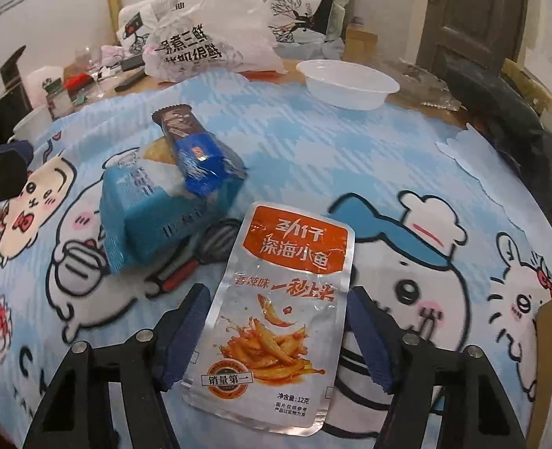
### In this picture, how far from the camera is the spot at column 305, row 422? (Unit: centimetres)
8.3 centimetres

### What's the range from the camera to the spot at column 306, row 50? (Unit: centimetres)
92.3 centimetres

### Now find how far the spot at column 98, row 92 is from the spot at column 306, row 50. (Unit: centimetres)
93.4 centimetres

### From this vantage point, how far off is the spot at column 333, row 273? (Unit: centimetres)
13.0 centimetres

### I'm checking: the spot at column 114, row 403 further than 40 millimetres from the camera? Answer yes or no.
Yes

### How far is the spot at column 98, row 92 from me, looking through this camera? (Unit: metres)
0.378 metres

